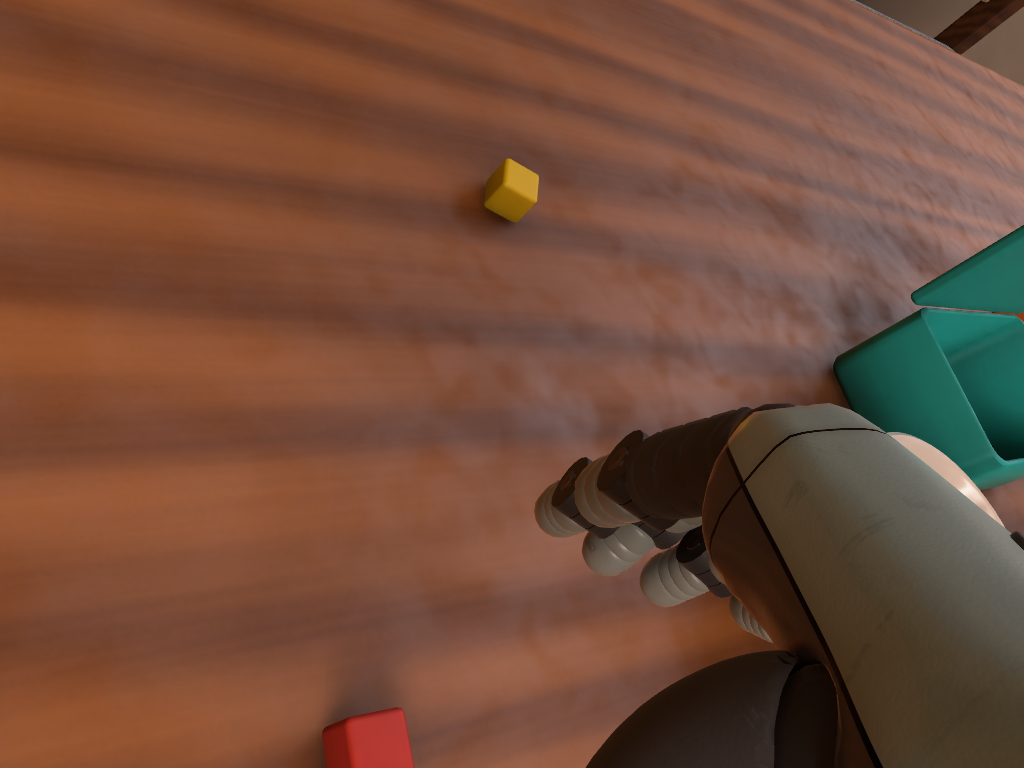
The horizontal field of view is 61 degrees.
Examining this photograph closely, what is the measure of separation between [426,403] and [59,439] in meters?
0.121

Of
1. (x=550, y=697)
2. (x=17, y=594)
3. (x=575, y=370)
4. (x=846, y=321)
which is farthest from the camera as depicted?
(x=846, y=321)

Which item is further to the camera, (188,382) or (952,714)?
(188,382)

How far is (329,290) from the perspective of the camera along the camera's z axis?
311 mm

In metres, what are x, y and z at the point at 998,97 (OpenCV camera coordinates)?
(0.553, -0.326, 0.983)

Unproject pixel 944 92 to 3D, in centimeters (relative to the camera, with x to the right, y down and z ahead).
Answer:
(43.5, -29.3, 86.9)

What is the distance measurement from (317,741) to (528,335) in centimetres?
18.0

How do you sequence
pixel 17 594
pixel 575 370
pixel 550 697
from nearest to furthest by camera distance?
pixel 17 594 < pixel 550 697 < pixel 575 370

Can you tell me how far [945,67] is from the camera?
914 mm

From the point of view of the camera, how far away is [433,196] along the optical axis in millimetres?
365

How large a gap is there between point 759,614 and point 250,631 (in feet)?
0.555

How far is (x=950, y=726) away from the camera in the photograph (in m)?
0.074

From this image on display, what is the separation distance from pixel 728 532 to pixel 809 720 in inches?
1.38

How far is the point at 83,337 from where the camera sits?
25.2 cm

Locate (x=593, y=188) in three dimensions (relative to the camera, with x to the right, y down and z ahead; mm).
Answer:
(41, -99, 436)

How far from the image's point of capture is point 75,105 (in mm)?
286

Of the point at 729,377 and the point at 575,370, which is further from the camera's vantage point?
the point at 729,377

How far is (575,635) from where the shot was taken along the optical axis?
0.995 ft

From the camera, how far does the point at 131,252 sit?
0.895 feet

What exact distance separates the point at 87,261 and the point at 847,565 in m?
0.242

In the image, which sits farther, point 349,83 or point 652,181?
point 652,181

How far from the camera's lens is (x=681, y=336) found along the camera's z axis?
0.421m

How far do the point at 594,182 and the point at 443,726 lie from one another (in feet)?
0.916
